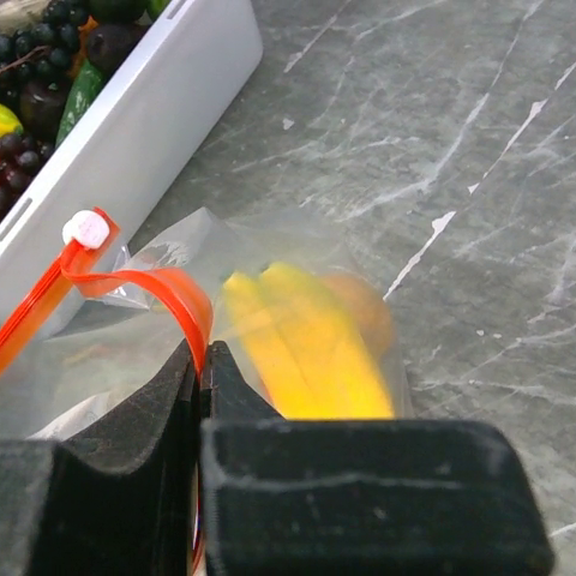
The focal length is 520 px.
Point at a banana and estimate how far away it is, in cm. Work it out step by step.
Location: (318, 329)
Opposite edges: (298, 358), (358, 327)
Size in the image = sqrt((358 - 298)**2 + (358 - 327)**2) = 68 px
Physical size ~ 4.7 cm
Distance = focal length * physical size / size in the image = 520 * 4.7 / 68 = 35.9 cm
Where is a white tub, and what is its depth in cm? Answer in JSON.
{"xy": [124, 153], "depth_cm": 42.8}
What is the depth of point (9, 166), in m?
0.477
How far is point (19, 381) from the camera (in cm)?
50.6
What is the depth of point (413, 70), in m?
0.467
